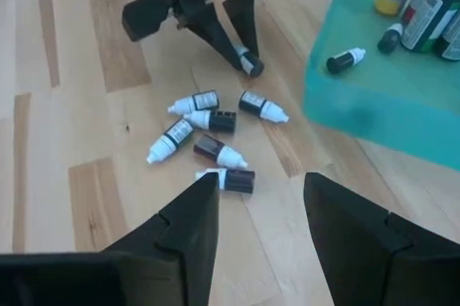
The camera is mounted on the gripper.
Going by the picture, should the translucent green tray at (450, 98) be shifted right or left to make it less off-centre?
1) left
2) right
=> 1
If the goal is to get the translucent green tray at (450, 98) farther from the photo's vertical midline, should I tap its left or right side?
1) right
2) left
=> 2
